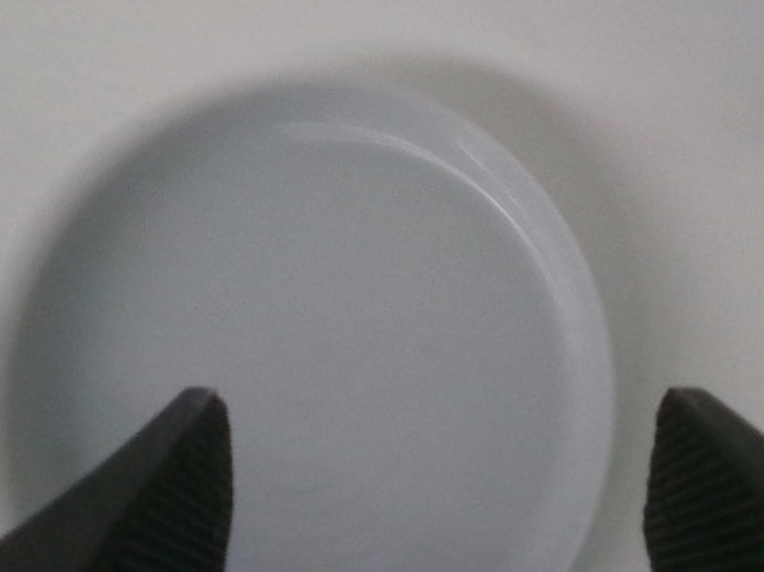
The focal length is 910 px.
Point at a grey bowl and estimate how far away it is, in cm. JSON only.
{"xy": [310, 330], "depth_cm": 26.4}
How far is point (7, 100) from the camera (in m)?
0.33
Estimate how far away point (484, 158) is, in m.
0.26
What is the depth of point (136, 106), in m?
0.31
